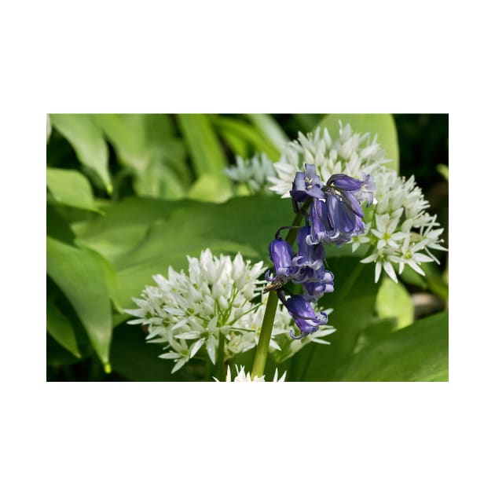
What's the 3D distance the thin green stem at [273, 308] to the white flower cluster at [214, 312]? approximately 2.9 cm
How much distance separates the camera from the thin green stem at [273, 308]? approximately 31.8 cm
Give me the longest visible dimension of the white flower cluster at [214, 312]. approximately 7.0 cm
Estimate the distance from the camera to the broad green leaf at [179, 234]. approximately 42.2 cm
